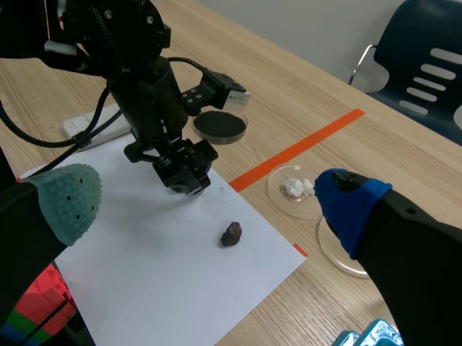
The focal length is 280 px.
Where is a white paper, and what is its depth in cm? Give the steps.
Position in the image: (151, 277)
Edges: (81, 313), (218, 176)
Size in pixels = sqrt((218 - 81)^2 + (313 - 176)^2) = 194 px
True size ≈ 21.5 cm
Distance from the camera = focal length * true size / size in pixels = 280 * 21.5 / 194 = 31.0 cm
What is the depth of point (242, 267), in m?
0.31
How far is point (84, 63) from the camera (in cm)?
20.3
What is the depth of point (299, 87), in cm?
57.0
